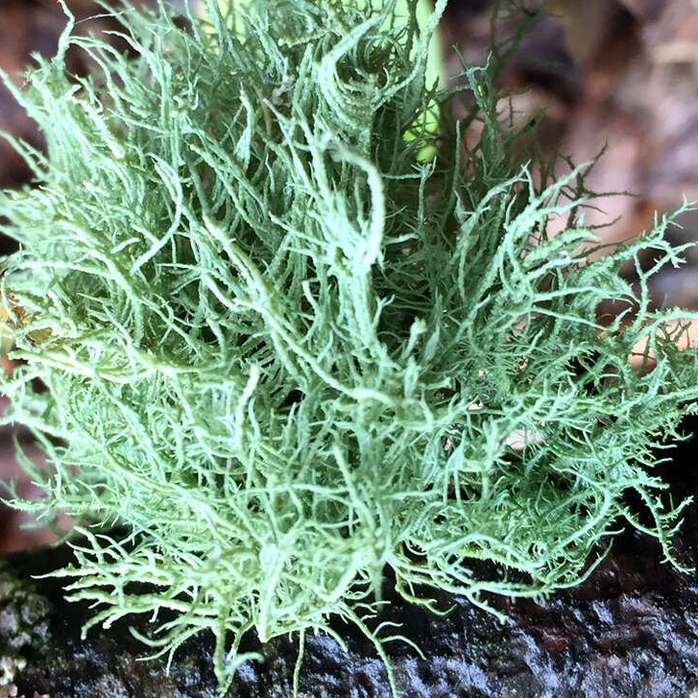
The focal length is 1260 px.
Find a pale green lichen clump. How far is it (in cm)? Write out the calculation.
Location: (320, 322)
Opposite edges: (36, 72), (587, 565)
Size in pixels = √((587 - 36)² + (565 - 72)²) = 739 px
Actual size ≈ 5.3 cm
Distance = focal length · actual size / size in pixels = 1260 · 5.3 / 739 = 9.0 cm
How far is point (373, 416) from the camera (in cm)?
8.4
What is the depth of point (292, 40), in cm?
9.2
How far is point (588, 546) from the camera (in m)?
0.090
